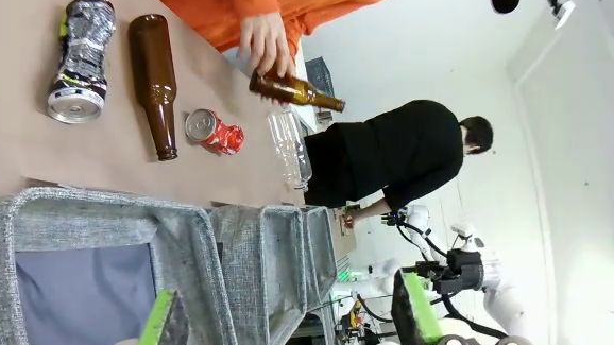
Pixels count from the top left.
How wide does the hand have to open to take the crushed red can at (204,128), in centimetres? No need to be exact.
5cm.
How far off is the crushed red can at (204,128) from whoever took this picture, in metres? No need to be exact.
0.58m.
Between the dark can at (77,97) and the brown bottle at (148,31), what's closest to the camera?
The dark can.
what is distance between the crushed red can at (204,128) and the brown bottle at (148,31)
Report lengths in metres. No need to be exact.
0.18m.
